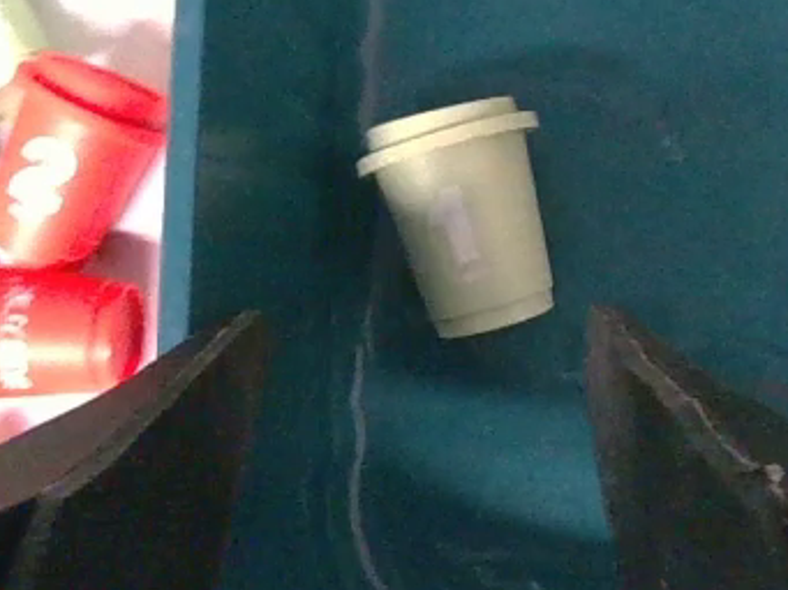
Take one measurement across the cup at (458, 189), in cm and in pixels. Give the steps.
Real size: about 4.5 cm
Opposite edges: (438, 109), (493, 329)
Size in the image = sqrt((493 - 438)^2 + (329 - 109)^2) = 227 px
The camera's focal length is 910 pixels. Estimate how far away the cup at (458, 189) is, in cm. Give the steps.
Depth = focal length * real size / size in the image = 910 * 4.5 / 227 = 18.0 cm
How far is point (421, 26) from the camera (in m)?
0.207
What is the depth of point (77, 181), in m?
0.193
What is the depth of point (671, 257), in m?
0.190
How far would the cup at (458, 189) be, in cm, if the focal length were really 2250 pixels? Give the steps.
Depth = focal length * real size / size in the image = 2250 * 4.5 / 227 = 44.6 cm
